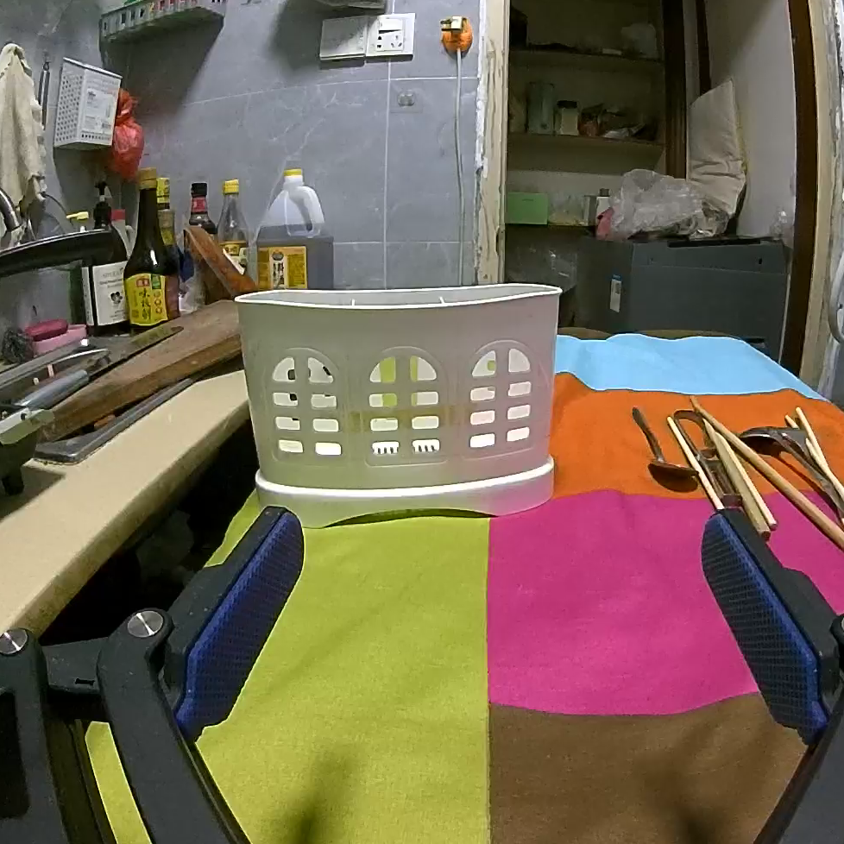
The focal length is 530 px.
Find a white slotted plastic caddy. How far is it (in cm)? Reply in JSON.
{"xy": [387, 401], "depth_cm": 27.3}
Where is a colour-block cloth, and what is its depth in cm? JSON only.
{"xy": [516, 709], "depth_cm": 16.4}
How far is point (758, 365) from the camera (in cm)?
56.1
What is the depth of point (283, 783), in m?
0.118
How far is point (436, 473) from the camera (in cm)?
29.0
